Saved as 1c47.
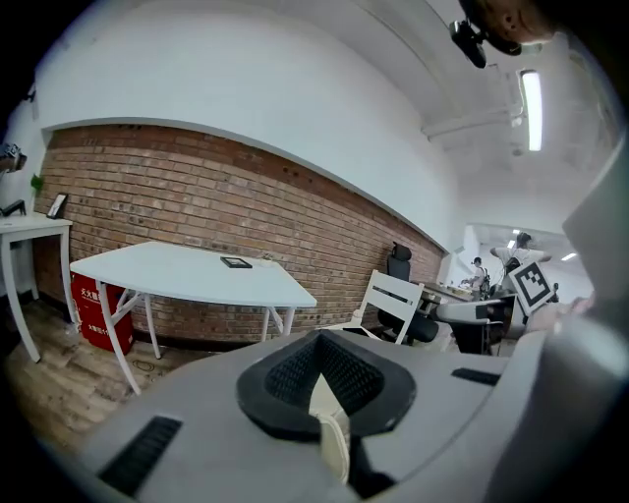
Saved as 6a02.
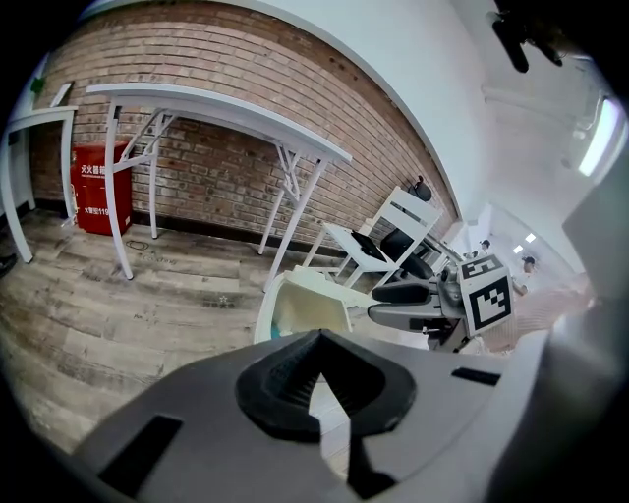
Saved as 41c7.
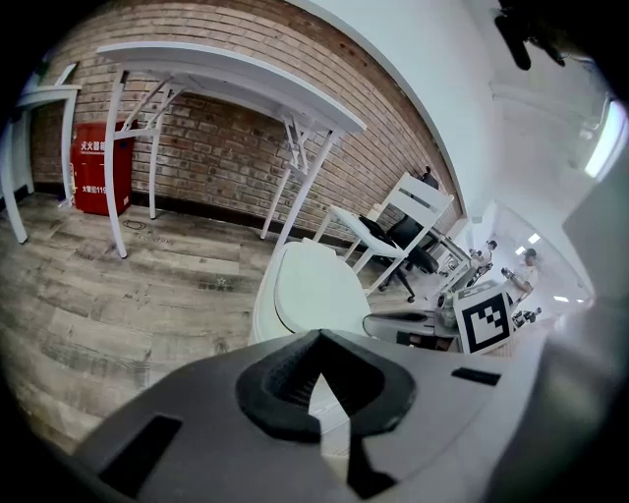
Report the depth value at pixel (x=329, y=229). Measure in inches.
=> 51.7
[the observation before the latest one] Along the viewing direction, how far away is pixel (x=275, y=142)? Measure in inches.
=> 23.3
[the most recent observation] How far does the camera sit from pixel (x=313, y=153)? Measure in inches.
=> 33.2
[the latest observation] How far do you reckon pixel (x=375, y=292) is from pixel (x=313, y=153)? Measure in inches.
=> 44.2
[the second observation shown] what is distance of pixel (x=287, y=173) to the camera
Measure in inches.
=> 25.1
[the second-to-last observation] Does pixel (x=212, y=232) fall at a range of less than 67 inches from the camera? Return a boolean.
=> True
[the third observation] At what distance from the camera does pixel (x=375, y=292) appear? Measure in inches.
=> 44.7
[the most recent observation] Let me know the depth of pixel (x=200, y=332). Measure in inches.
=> 15.4
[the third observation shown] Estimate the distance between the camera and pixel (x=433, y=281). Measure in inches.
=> 98.5
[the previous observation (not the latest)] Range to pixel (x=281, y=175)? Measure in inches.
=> 34.3
